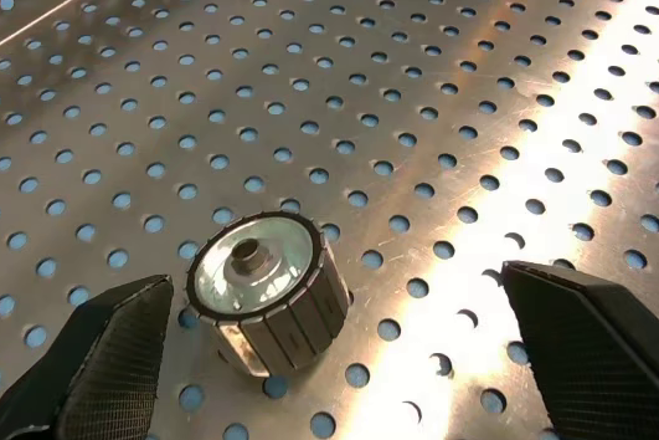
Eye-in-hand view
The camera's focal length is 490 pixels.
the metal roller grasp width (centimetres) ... 3.2
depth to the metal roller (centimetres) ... 11.5
